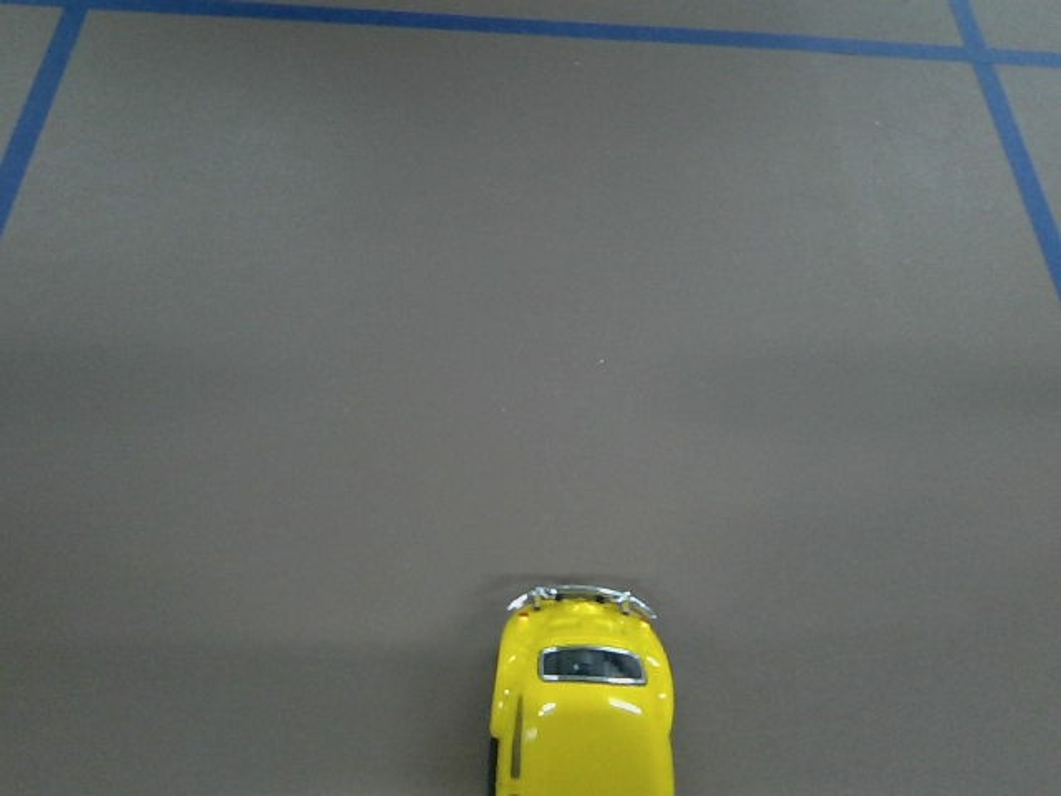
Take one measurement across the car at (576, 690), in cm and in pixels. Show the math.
Real size ≈ 4.5 cm
Endpoints: (494, 690), (672, 690)
Size in the image = 672 − 494 = 178 px
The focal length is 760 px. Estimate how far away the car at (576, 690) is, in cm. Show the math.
Depth = focal length × real size ÷ size in the image = 760 × 4.5 ÷ 178 = 19.2 cm
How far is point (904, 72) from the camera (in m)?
0.34
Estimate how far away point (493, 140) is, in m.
0.31
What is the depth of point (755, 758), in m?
0.21
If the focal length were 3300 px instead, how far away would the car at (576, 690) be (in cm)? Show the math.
Depth = focal length × real size ÷ size in the image = 3300 × 4.5 ÷ 178 = 83.4 cm
